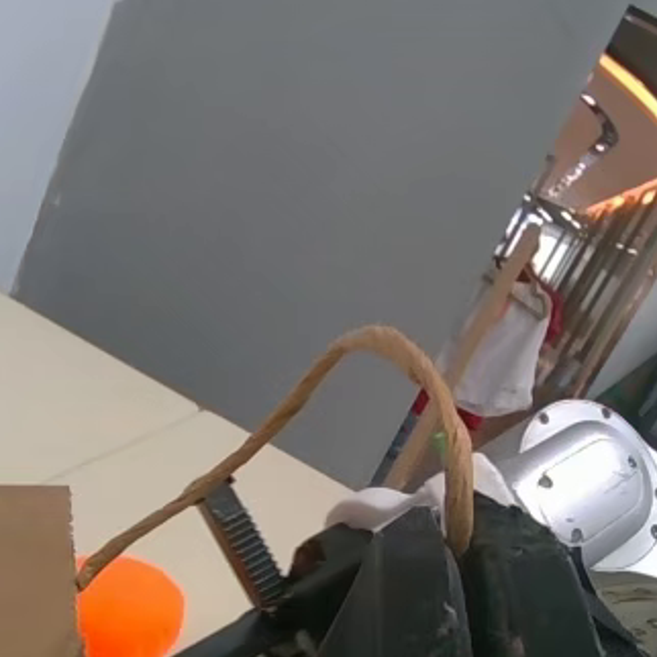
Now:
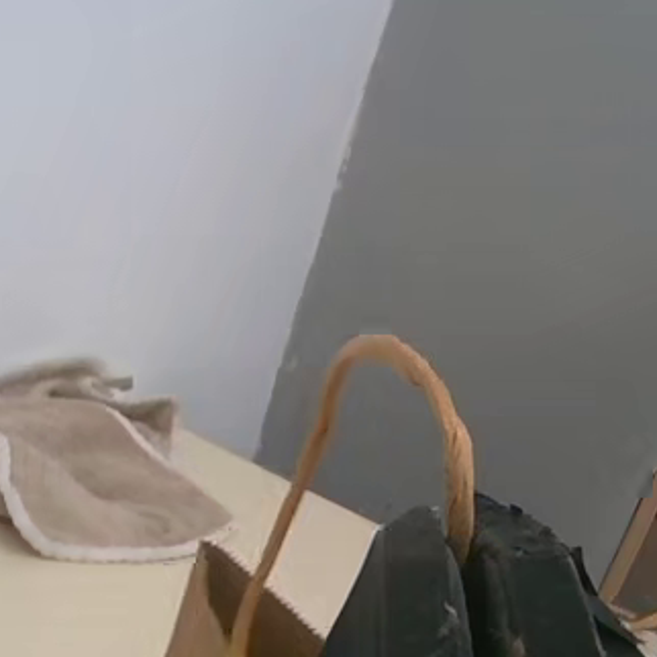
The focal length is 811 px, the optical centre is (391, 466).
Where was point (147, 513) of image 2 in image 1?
out of view
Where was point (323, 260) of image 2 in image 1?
[98, 86]
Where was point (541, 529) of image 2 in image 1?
on the gripper
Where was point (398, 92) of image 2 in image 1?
out of view
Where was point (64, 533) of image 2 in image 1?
out of view
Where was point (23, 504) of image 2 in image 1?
out of view
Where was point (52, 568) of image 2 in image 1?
out of view
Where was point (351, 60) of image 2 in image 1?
out of view
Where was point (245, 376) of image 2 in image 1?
out of view
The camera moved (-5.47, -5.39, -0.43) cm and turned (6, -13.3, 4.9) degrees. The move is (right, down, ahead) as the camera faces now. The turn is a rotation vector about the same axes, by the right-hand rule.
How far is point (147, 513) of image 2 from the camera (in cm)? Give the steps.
Same point in image 1: out of view, so can't triangulate
Depth by eye ≈ 59.5 cm
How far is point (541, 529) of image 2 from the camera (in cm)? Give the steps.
Same point in image 1: it moves with the camera, so can't triangulate
Depth by eye ≈ 8.5 cm
